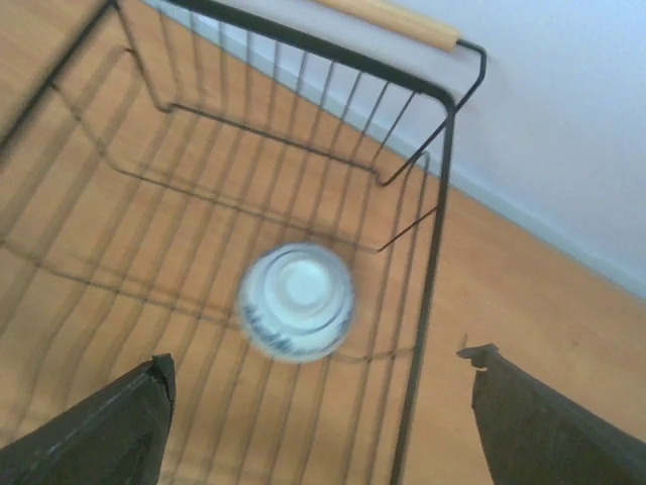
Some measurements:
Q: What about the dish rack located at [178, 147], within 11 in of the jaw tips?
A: no
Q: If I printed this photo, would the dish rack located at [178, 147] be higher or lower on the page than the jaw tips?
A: higher
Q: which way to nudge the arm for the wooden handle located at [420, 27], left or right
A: right
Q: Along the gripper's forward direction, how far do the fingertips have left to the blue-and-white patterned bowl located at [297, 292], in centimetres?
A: 22.1 cm
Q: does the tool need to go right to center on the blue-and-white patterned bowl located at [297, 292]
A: no
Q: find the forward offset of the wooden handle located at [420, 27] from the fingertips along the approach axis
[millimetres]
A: 290 mm
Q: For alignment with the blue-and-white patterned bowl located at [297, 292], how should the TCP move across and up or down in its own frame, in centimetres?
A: left by 2.3 cm / down by 12.1 cm
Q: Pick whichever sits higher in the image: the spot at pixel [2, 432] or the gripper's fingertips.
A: the gripper's fingertips
